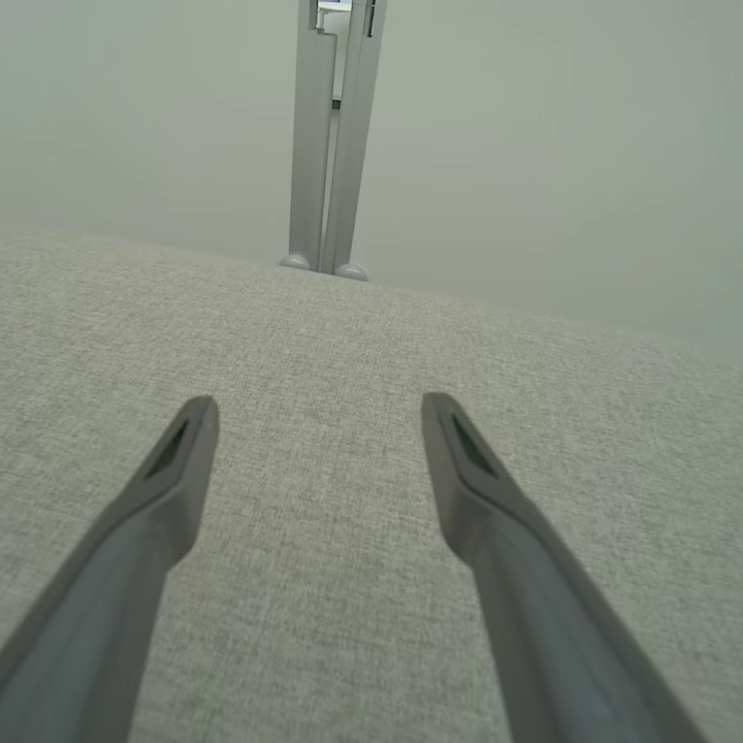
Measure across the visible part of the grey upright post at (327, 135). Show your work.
Real span ≈ 7.7 cm
Edge pixels: (293, 133), (367, 139)
Apparent span = sqrt((367 - 293)^2 + (139 - 133)^2) = 74 px
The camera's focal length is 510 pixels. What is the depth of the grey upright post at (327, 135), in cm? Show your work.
Depth = focal length * real span / apparent span = 510 * 7.7 / 74 = 53.1 cm
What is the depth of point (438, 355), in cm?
22.9
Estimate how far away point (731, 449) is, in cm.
19.3
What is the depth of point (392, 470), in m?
0.17
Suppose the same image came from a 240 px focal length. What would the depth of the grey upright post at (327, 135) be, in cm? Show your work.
Depth = focal length * real span / apparent span = 240 * 7.7 / 74 = 25.0 cm
